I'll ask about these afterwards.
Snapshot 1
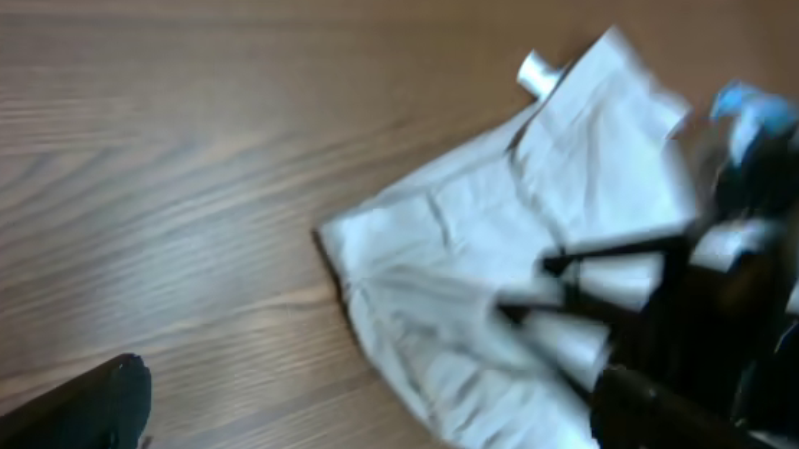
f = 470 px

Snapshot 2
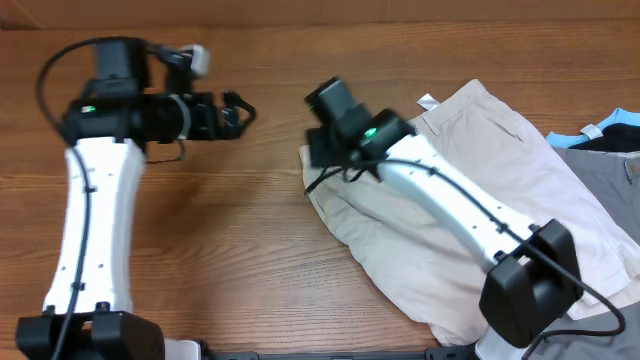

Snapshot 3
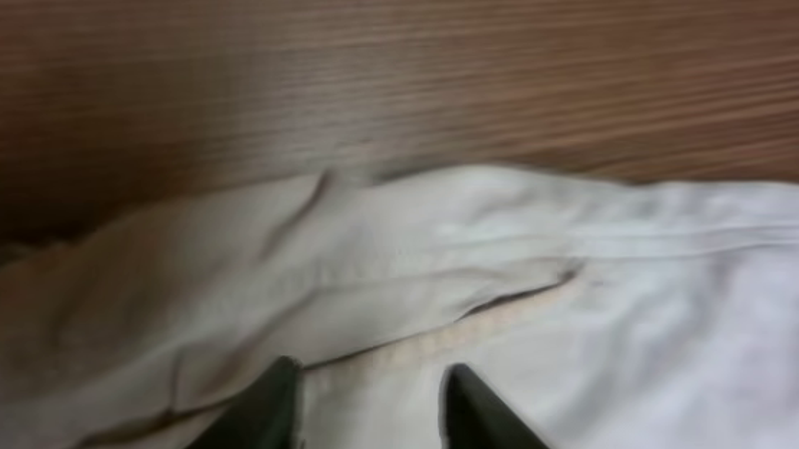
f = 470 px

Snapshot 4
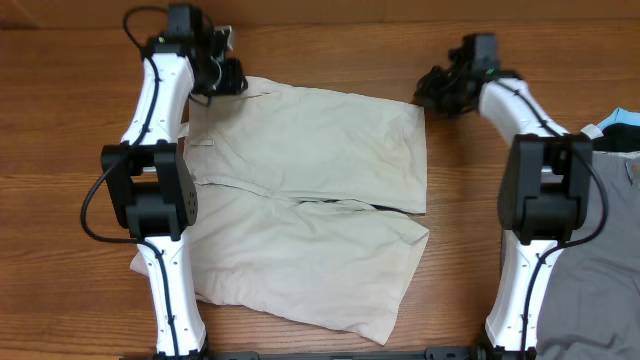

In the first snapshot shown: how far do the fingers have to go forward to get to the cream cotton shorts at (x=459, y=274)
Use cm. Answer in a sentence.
It's 27.6 centimetres.
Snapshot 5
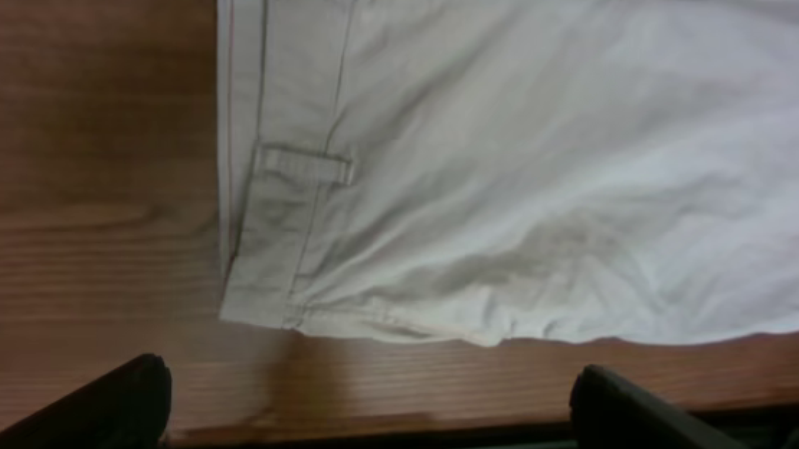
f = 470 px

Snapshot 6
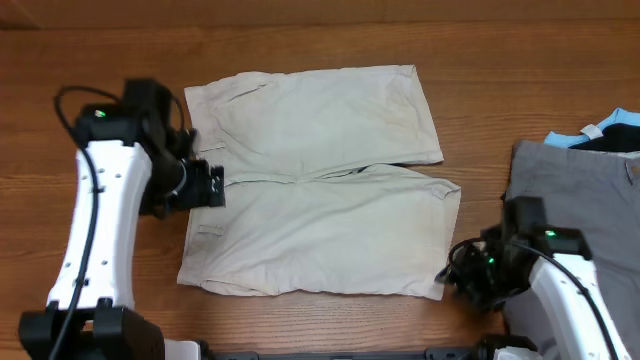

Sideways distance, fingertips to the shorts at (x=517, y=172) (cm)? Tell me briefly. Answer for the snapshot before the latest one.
Roughly 9.1 centimetres to the right.
